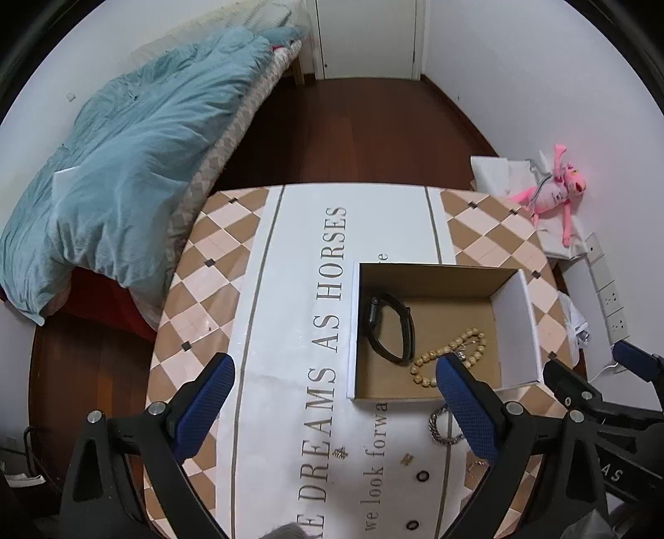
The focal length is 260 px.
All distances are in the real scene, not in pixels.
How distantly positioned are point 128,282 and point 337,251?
308mm

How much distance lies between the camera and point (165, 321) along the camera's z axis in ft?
0.946

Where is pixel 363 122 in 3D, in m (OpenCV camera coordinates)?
(0.174, -0.928, 1.266)

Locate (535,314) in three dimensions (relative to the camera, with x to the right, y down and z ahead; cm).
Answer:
(26.8, 4.4, 25.8)

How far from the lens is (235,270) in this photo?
1.044 feet

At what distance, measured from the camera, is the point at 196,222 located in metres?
0.367

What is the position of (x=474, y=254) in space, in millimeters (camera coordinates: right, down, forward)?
(190, -36, 306)

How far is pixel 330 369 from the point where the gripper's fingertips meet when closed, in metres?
0.136

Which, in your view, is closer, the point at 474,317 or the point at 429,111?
the point at 474,317

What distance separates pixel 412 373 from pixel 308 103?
1813 millimetres

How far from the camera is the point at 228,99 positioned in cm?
48.2

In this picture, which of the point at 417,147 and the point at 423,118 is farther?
the point at 423,118

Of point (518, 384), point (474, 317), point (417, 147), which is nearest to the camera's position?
point (518, 384)

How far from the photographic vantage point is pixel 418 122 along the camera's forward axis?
1264 millimetres

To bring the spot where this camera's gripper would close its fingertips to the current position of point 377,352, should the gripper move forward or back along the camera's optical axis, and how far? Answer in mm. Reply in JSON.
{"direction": "forward", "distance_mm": 126}

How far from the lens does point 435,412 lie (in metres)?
0.222

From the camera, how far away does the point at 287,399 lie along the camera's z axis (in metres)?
0.242

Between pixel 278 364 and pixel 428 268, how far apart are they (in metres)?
0.183

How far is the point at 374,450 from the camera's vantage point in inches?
8.34

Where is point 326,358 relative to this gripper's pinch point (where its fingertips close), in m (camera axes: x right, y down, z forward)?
(-0.007, 0.046, 0.130)

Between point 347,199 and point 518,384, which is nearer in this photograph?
point 518,384

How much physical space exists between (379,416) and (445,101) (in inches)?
79.15

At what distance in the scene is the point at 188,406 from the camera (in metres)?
0.068

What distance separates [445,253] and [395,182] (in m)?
0.799

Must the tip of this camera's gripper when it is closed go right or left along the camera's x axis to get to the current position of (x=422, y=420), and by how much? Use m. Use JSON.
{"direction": "right", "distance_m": 0.091}

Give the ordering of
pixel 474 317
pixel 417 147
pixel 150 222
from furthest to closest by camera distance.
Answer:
1. pixel 417 147
2. pixel 150 222
3. pixel 474 317

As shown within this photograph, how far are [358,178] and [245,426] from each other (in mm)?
1012
